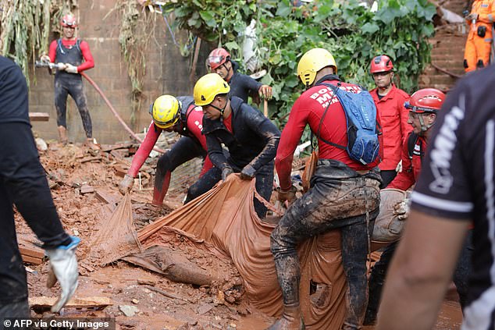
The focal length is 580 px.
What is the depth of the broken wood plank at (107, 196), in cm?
687.5
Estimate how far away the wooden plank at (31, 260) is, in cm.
503.9
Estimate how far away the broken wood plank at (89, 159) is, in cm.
979.7
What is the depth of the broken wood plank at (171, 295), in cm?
491.0
